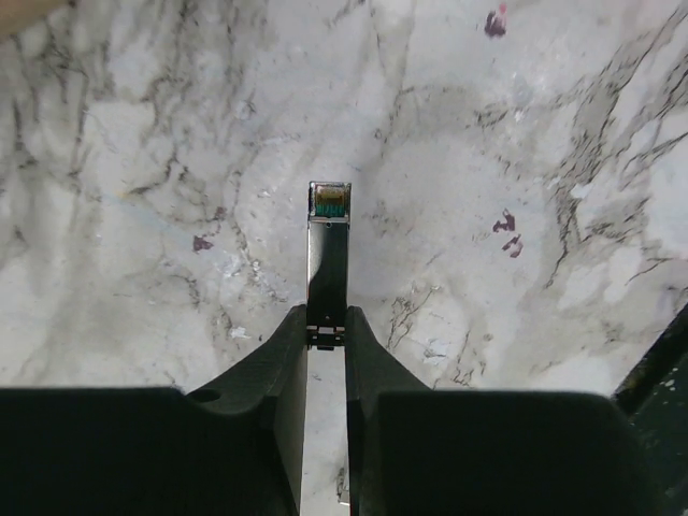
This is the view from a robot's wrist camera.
The depth of the point at <522, 248> is seven inches.
Comparing the point at <590, 278> with the point at <294, 354>, the nearer to the camera is the point at <294, 354>.
Looking through the camera, the point at <391, 337> is about eight inches away.
The point at <208, 282> and the point at <526, 369> are six inches apart.
The point at <526, 369> sits eight inches from the camera.
